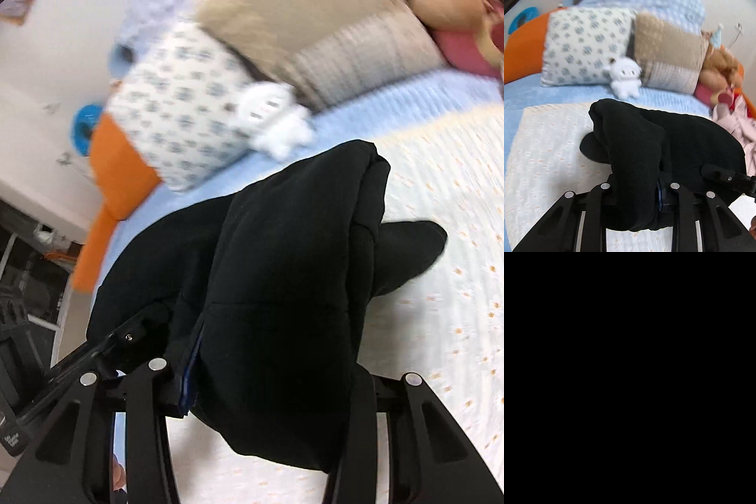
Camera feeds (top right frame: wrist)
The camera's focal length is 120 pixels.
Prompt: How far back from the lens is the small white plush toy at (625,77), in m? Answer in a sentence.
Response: The z-distance from the camera to the small white plush toy at (625,77) is 0.444 m.

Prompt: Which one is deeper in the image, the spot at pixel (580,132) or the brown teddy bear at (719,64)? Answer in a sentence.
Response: Between the brown teddy bear at (719,64) and the spot at pixel (580,132), the one lying at greater depth is the brown teddy bear at (719,64).

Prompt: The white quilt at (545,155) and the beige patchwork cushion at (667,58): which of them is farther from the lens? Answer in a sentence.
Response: Looking at the white quilt at (545,155) and the beige patchwork cushion at (667,58), the one further back is the beige patchwork cushion.

